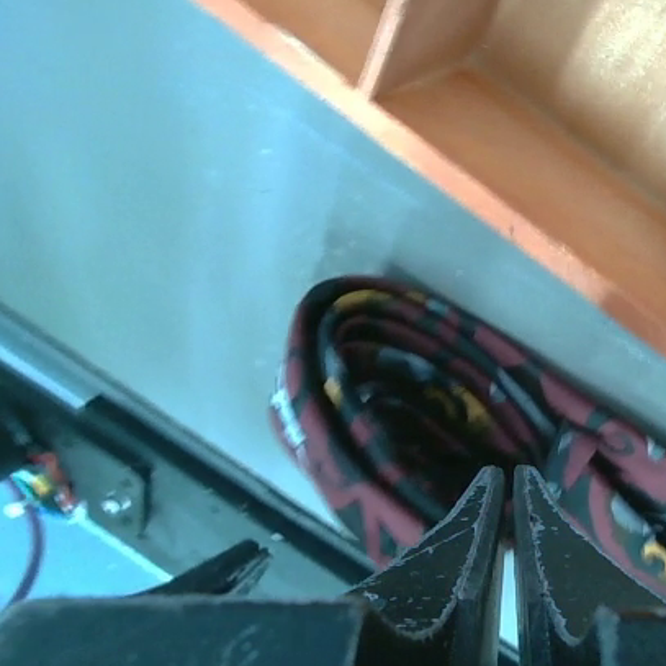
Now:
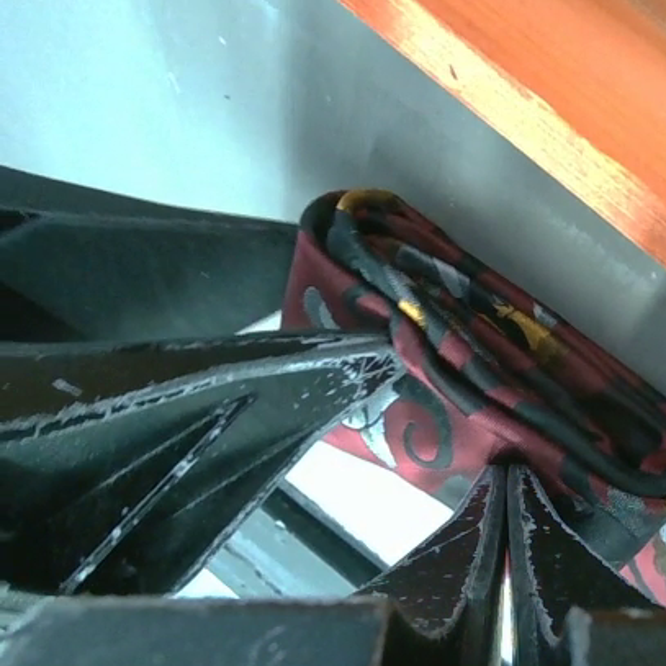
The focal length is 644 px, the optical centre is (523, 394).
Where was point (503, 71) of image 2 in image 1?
[542, 230]
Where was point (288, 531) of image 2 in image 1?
[278, 545]
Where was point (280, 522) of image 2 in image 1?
[270, 538]
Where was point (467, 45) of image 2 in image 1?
[520, 215]
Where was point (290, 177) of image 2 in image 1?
[312, 251]
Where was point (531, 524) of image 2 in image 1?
on the gripper
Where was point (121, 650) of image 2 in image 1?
on the gripper
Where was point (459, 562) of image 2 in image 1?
on the gripper
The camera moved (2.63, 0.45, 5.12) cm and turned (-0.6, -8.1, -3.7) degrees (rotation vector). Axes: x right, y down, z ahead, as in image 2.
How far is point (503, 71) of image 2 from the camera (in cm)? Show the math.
Same point in image 1: (542, 230)
Lens distortion: small
Corrected for the turn = (542, 230) rotated by (0.6, 8.1, 3.7) degrees = (645, 225)
Shift in y = 225 - 71 = 154 px
Pixels from centre = 225 - 394 = -169 px
Depth = (focal length * move down - pixels from centre * move ahead) / shift = (644 * 0.45 - (-169) * 5.12) / 154 = (289.8 - (-865.28)) / 154 = 1155.08 / 154 = 7.5 cm
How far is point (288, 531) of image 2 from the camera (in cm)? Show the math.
Same point in image 1: (278, 545)
Lens distortion: small
Corrected for the turn = (278, 545) rotated by (0.6, 8.1, 3.7) degrees = (369, 519)
Shift in x = 369 - 288 = 81 px
Pixels from centre = 369 - 523 = -154 px
Depth = (focal length * move right - pixels from centre * move ahead) / shift = (644 * 2.63 - (-154) * 5.12) / 81 = (1693.72 - (-788.48)) / 81 = 2482.2 / 81 = 30.6 cm
